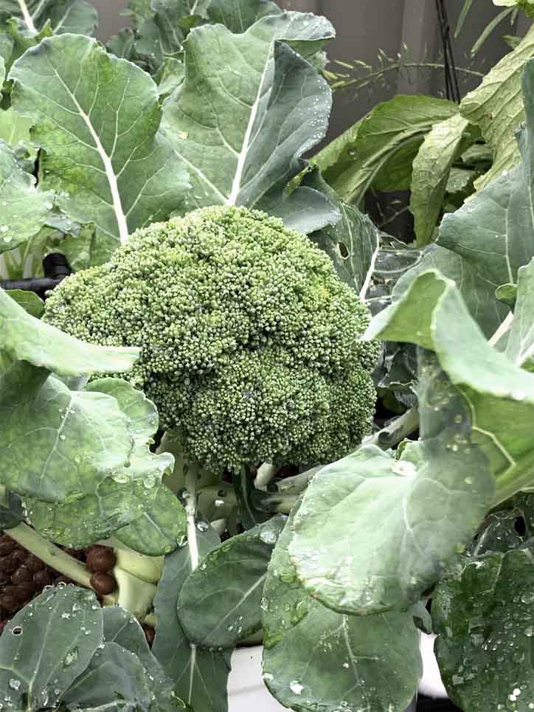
The picture puts the broccoli crown at (232, 336) at a depth of 62.3 cm.
The picture puts the large green leaf at (98, 136) at a depth of 68.8 cm.
The picture puts the point at (445, 528) at a depth of 41.7 cm.
The picture puts the point at (393, 367) at a depth of 68.3 cm.
The picture puts the point at (473, 266) at a depth of 61.9 cm.
The picture puts the point at (5, 555) at a depth of 67.7 cm.
